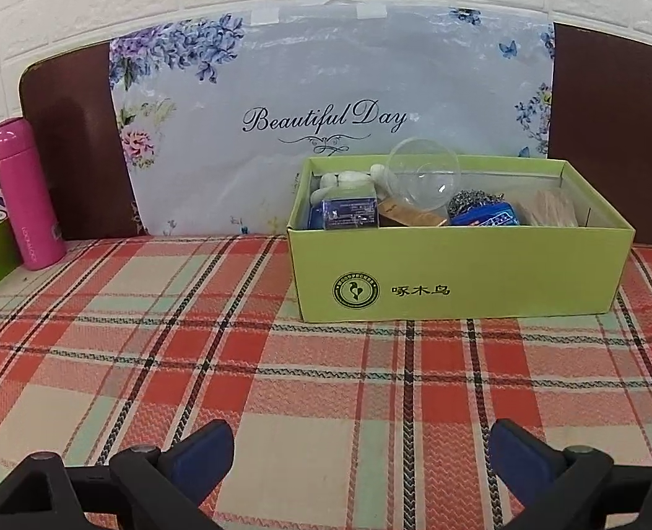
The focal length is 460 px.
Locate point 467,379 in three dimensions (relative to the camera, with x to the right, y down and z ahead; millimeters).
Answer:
(100, 81, 309)

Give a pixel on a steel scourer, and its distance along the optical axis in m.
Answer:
(475, 200), 0.386 m

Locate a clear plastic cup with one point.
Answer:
(423, 178)

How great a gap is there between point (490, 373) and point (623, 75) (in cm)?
35.6

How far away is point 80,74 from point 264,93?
241 mm

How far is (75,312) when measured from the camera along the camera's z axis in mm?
414

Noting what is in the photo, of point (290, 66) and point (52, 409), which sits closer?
point (52, 409)

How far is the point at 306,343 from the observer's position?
35.5cm

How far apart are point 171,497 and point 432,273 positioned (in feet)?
0.963

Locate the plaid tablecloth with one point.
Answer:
(303,362)

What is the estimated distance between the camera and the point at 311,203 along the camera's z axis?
435 mm

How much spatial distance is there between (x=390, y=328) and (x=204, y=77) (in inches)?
12.83

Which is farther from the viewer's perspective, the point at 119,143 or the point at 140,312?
the point at 119,143

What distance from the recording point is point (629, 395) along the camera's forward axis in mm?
279

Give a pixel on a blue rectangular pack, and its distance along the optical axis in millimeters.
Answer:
(346, 212), 321 millimeters

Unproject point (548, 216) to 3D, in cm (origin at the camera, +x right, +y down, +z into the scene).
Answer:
(18.4, -4.4, 35.0)

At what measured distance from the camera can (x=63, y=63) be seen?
0.466 meters

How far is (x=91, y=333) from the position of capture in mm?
384

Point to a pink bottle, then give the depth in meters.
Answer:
(25, 194), 0.481 meters

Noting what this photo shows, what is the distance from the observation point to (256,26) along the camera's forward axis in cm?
42.5

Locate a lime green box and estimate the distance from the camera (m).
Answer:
(459, 271), 0.341 m

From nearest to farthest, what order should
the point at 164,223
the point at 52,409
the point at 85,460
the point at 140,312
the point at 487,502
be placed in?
the point at 487,502 → the point at 85,460 → the point at 52,409 → the point at 140,312 → the point at 164,223

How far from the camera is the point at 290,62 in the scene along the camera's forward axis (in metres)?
0.440
